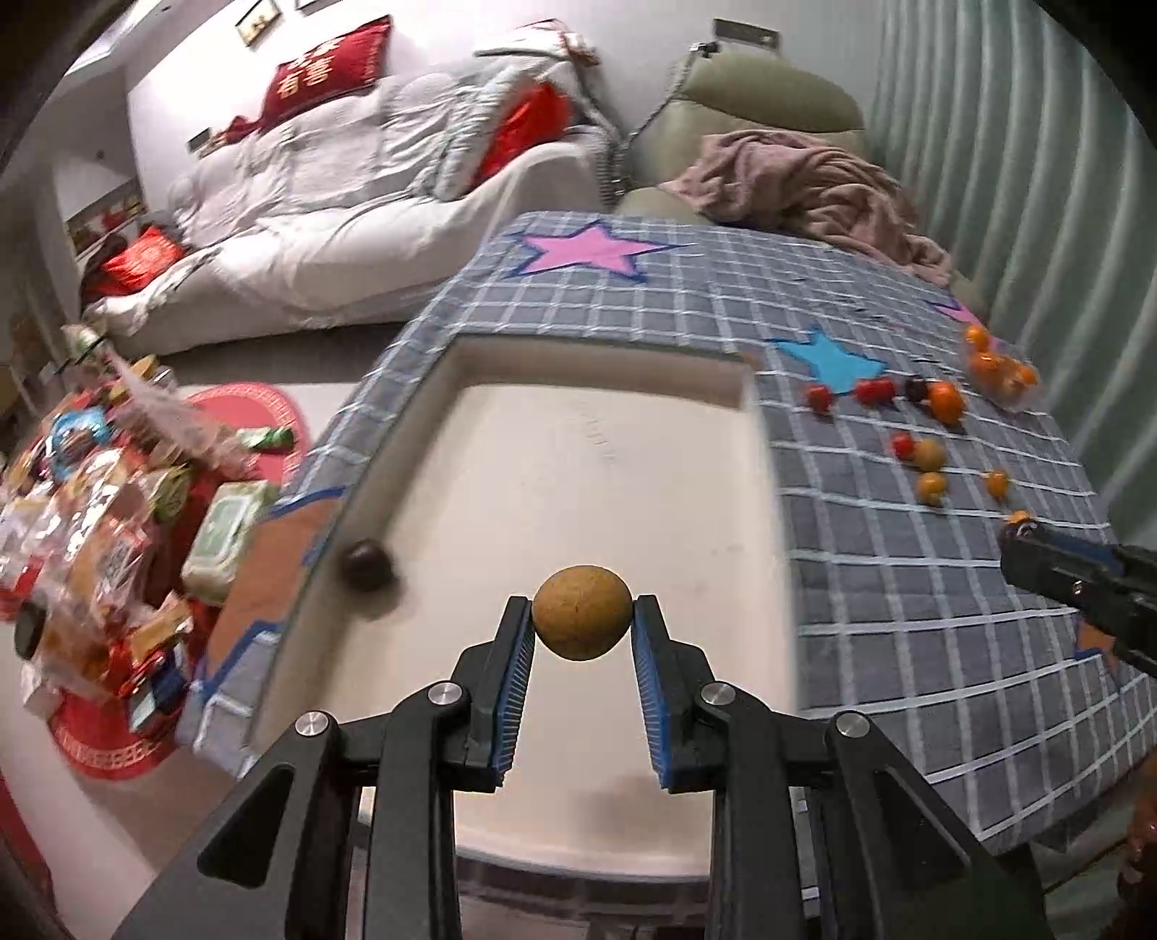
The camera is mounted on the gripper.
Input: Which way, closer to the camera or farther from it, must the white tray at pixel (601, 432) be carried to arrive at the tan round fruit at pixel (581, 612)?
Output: Closer.
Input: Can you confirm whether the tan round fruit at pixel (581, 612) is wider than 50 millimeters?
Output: No.
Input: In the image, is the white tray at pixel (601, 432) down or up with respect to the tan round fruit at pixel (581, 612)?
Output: Up.
